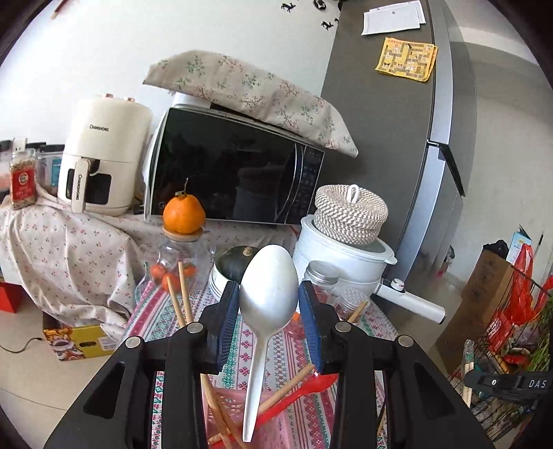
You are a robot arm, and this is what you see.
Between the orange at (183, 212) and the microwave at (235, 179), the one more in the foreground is the orange.
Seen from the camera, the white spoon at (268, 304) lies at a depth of 115mm.
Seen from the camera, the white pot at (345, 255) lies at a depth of 380mm.
